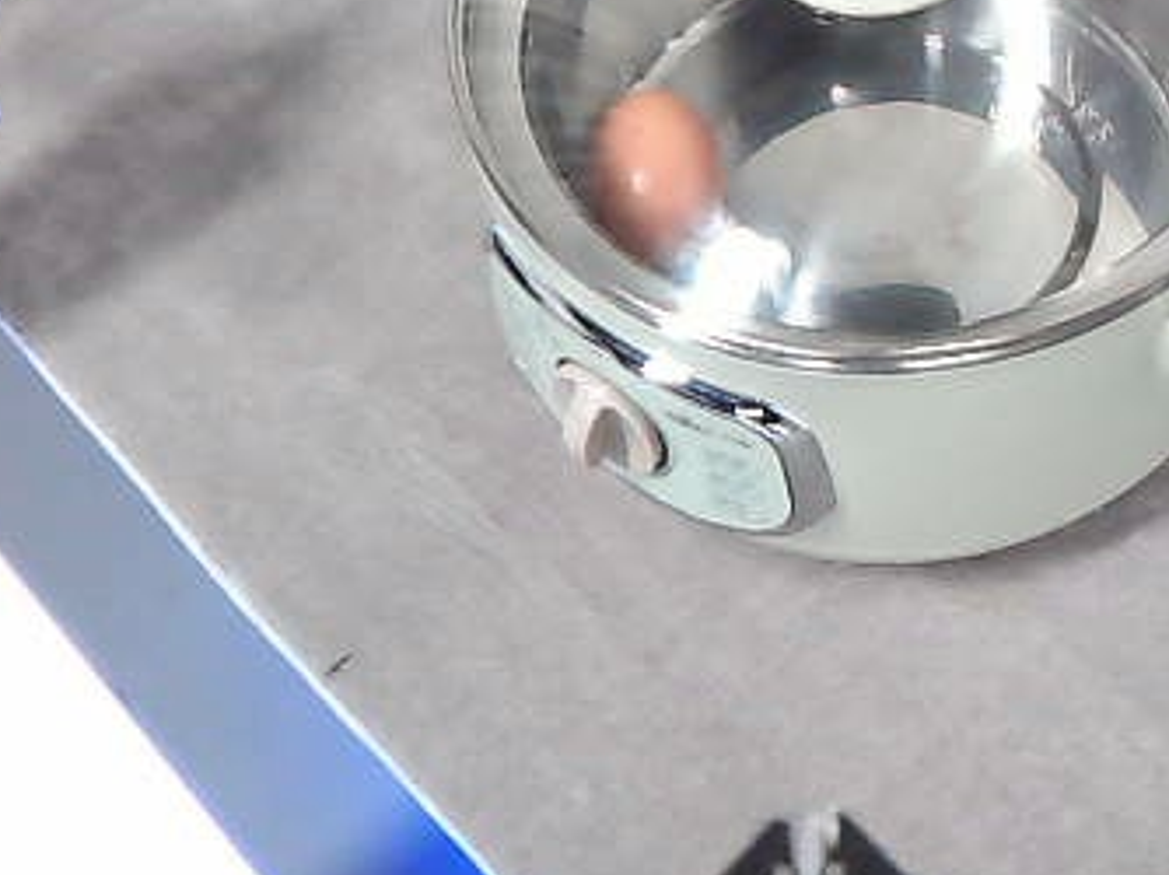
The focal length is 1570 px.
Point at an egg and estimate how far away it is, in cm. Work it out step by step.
Position in the image: (656, 148)
Opposite edges: (602, 119), (701, 218)
Size in pixels = √((701 − 602)² + (218 − 119)²) = 140 px
Real size ≈ 4.2 cm
Distance = focal length × real size ÷ size in pixels = 1570 × 4.2 ÷ 140 = 47.1 cm
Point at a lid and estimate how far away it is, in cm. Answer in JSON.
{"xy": [733, 103], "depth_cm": 52.3}
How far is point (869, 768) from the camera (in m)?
0.48
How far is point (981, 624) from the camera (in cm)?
50.0
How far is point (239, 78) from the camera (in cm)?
60.7
